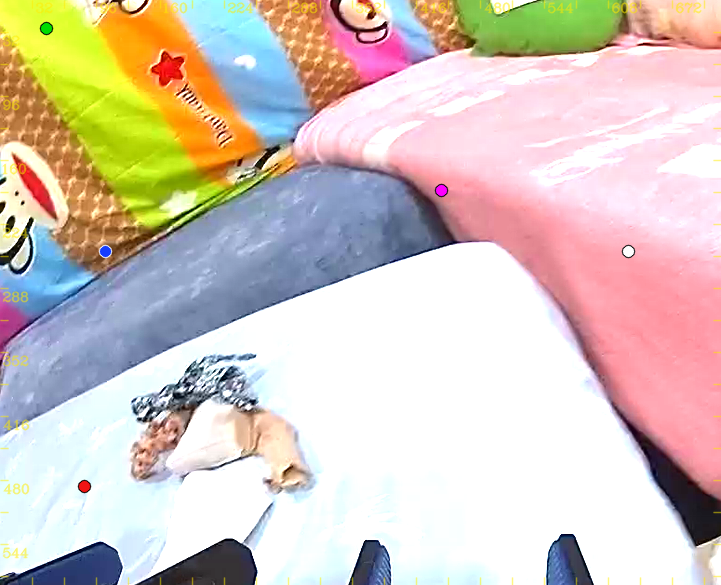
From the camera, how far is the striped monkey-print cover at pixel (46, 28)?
81 cm
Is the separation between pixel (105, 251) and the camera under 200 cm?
yes
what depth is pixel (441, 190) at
72 cm
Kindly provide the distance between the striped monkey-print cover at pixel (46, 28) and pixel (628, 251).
96 cm
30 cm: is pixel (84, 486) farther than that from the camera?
yes
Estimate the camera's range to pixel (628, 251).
43 cm
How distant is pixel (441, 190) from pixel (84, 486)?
53 cm
